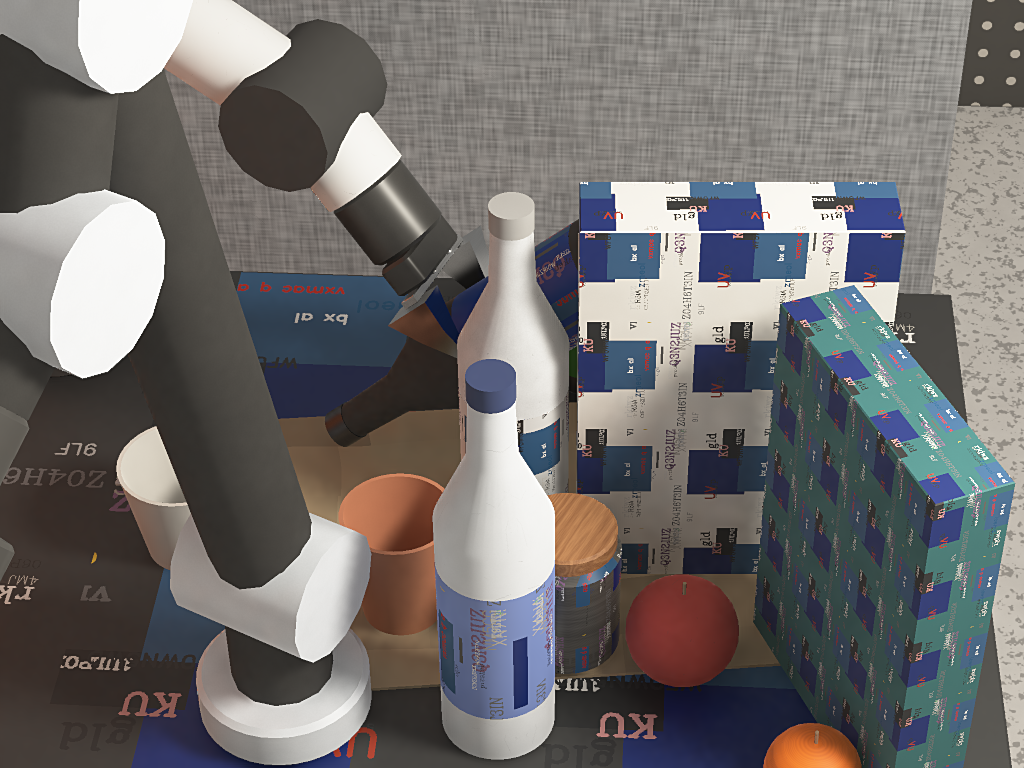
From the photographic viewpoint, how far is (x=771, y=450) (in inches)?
57.59

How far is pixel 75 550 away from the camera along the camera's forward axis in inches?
64.61

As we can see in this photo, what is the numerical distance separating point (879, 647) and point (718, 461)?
0.707ft

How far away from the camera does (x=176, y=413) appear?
49.62 inches

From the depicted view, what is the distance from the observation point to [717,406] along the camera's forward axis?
150.8cm

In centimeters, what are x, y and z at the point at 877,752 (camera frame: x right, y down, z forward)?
(23.1, 23.3, 141.7)

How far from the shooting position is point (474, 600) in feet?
4.56

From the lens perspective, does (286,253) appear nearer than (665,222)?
No

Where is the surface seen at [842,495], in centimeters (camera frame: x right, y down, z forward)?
(20.2, 6.8, 137.0)

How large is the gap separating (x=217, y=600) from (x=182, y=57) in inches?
15.34

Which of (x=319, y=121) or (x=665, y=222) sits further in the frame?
(x=319, y=121)

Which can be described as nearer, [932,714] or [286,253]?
[932,714]

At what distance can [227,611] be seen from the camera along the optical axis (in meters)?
1.41

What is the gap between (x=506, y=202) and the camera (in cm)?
144.8

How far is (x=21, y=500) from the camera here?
1.68 m

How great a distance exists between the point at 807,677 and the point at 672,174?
0.64 meters

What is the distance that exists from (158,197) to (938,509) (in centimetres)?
46.4
